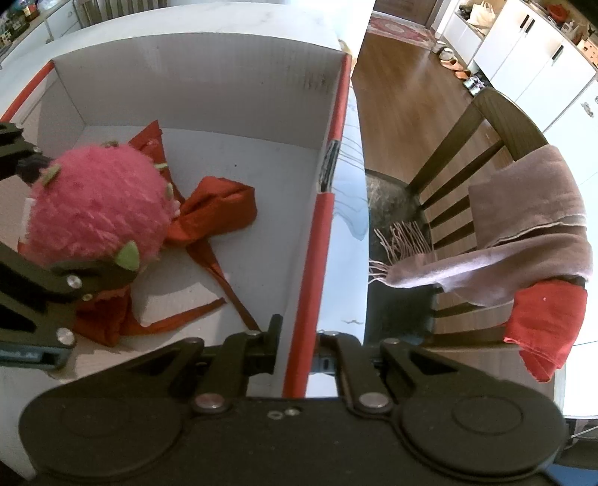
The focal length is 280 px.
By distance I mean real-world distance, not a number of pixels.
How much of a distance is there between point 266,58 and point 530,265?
0.429m

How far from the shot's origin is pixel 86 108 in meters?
0.210

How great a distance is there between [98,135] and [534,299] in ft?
1.851

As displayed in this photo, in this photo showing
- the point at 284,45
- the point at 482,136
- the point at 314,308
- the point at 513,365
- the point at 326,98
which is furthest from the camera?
the point at 482,136

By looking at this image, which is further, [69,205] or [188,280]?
[188,280]

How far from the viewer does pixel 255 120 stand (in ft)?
0.749

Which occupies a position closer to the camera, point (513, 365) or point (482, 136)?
point (513, 365)

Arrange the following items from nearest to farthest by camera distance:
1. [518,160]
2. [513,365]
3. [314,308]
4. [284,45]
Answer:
1. [314,308]
2. [284,45]
3. [518,160]
4. [513,365]

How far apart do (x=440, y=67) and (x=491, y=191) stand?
2152mm

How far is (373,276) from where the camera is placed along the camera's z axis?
55.4cm

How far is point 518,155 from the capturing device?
354mm

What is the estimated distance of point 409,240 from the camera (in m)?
0.607

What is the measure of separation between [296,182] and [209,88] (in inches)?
4.54

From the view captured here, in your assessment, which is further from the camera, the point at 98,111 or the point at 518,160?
the point at 518,160

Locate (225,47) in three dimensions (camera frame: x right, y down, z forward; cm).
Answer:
(-5.4, -16.0, 16.3)

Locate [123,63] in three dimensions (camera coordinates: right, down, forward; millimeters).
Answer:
(-155, -175, 168)

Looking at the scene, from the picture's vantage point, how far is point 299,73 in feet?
0.584

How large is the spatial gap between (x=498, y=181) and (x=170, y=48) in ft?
1.624

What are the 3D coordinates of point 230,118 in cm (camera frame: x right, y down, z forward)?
(-6.0, -12.8, 22.9)

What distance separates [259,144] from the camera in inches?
9.61

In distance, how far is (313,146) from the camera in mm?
245

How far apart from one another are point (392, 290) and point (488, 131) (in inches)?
69.86

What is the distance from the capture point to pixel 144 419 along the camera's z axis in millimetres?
44
